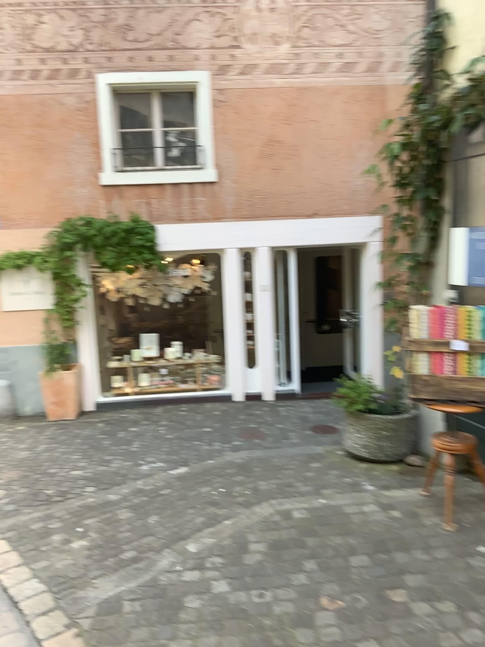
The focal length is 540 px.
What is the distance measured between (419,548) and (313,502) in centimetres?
81

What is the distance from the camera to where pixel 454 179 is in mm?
4137

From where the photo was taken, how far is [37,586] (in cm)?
277

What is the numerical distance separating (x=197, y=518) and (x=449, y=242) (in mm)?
2780

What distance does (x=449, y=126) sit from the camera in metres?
4.12

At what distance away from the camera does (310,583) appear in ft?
8.47

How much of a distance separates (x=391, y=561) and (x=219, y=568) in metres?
0.87

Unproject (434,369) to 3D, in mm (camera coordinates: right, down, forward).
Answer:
(1074, 266, 3039)

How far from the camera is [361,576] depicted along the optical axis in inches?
103

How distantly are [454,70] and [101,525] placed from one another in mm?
4130

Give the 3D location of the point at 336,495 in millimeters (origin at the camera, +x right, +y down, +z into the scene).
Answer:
(625, 1173, 3652)

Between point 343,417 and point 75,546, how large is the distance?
8.05 ft

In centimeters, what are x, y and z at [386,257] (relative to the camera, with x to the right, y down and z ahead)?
(130, -58, 493)

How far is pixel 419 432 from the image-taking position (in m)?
4.42

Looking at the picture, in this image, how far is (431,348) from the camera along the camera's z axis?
3.05m

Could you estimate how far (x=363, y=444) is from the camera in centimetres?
457

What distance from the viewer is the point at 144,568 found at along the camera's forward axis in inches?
112
